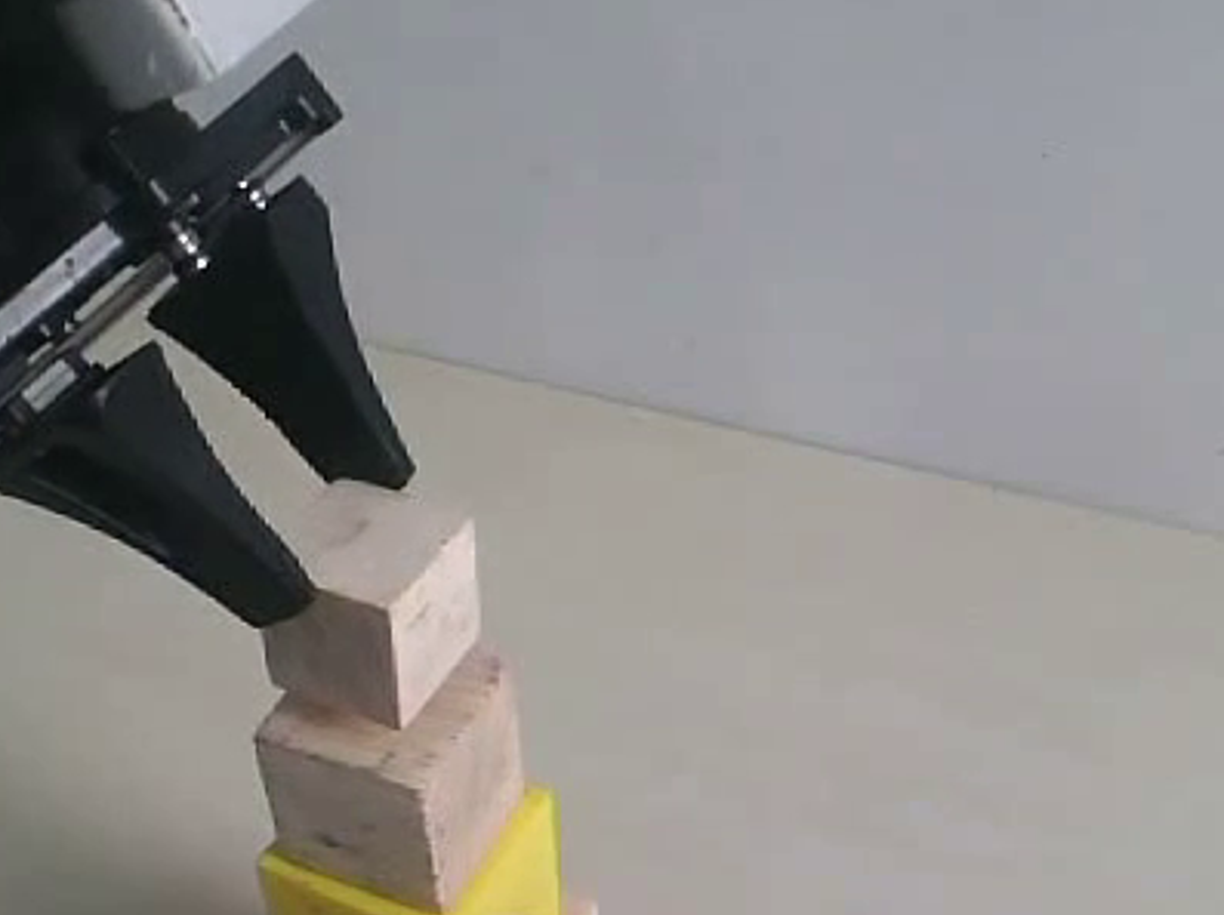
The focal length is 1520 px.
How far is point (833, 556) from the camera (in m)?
0.70
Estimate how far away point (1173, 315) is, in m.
0.63
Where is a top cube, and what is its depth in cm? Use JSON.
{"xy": [380, 608], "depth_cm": 34.3}
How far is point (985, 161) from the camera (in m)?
0.62
